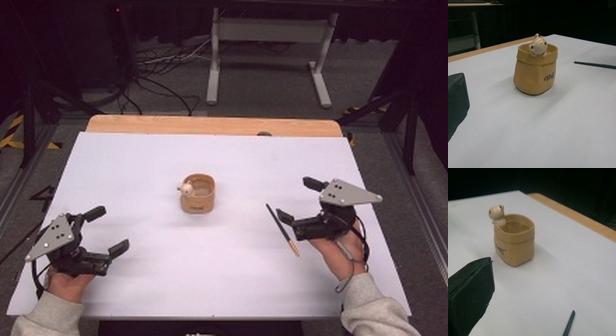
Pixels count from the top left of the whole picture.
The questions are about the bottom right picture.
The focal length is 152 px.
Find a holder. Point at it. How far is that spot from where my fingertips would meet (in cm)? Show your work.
Where the fingertips would meet: pixel (563, 263), depth ≈ 11.2 cm
Holder: pixel (514, 239), depth ≈ 25.7 cm
Forward = object depth − fingertip depth = 25.7 − 11.2 = 14.5 cm
Right of the fingertips ≈ -7.0 cm
Down from the fingertips ≈ -3.1 cm
Total distance = √(forward² + right² + down²) = √(14.5² + (-7.0)² + (-3.1)²) = 16.4 cm
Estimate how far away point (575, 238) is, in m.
0.402
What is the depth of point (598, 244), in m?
0.389
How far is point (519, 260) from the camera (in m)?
0.290
